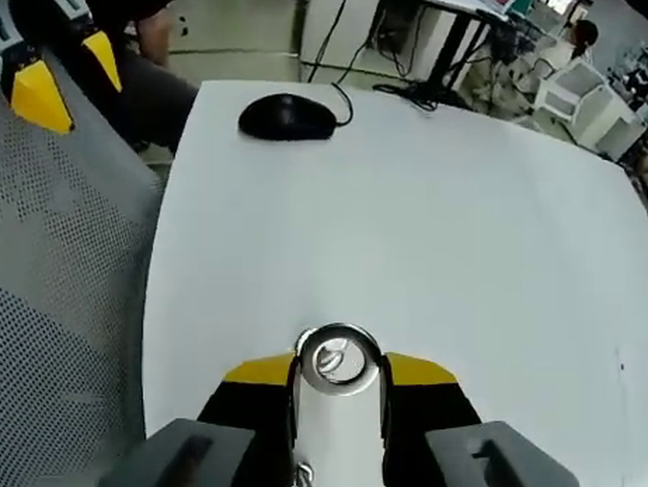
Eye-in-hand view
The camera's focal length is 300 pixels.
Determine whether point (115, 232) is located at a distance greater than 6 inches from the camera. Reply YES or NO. YES
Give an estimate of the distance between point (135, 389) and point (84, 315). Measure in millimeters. 84
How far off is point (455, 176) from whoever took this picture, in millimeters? 346
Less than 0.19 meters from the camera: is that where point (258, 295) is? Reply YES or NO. NO
